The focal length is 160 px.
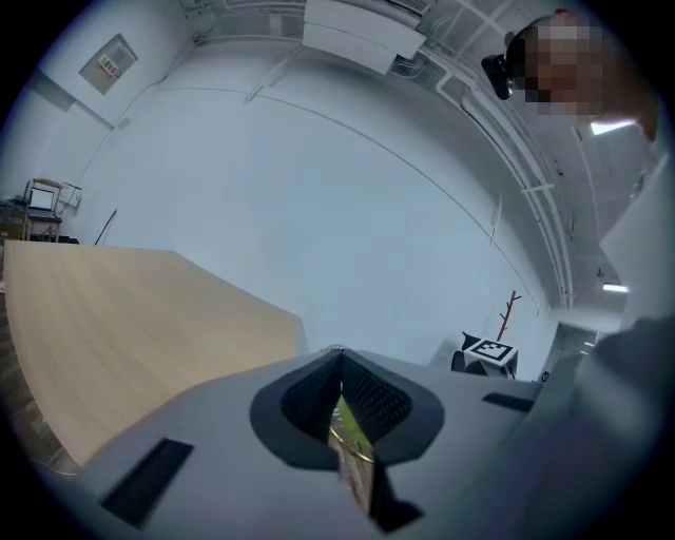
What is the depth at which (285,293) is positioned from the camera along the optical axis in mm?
954

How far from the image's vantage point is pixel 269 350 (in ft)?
1.684

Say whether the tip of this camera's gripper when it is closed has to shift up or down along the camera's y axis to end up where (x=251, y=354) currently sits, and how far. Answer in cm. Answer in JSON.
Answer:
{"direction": "down", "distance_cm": 22.0}

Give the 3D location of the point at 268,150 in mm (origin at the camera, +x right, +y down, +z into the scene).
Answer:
(-474, -821, 878)

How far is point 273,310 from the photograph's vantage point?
0.855 metres

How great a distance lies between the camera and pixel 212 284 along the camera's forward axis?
735mm

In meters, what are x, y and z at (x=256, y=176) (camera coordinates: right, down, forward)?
(-0.528, -0.612, 0.879)

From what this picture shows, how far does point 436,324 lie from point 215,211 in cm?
183.5

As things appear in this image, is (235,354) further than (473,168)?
No

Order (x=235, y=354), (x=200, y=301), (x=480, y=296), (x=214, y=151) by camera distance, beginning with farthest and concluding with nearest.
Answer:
1. (x=480, y=296)
2. (x=214, y=151)
3. (x=200, y=301)
4. (x=235, y=354)

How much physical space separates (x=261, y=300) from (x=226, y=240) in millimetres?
435

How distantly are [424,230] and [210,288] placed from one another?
142.6 cm

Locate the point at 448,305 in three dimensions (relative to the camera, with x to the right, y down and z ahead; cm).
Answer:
(93.9, 29.3, 118.2)

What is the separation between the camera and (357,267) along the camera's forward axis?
3.362 feet

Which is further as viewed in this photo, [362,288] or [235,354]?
[362,288]

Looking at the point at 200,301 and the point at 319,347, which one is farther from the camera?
the point at 319,347

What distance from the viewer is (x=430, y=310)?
1149mm

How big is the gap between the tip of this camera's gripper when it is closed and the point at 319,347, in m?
1.021

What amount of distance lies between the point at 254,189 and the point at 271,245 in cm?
38.7

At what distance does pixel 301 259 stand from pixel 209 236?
0.627m

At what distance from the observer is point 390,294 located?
3.537 ft

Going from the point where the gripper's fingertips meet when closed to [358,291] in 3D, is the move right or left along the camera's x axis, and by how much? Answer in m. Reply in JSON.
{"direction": "right", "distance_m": 0.122}

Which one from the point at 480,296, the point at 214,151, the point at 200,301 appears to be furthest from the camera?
the point at 480,296

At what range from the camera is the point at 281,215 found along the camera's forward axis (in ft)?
3.033

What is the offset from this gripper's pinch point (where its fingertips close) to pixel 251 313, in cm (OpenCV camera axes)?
(-41.9, 15.1, 57.9)

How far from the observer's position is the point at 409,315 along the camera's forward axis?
3.662 ft

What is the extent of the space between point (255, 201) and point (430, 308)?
1476mm
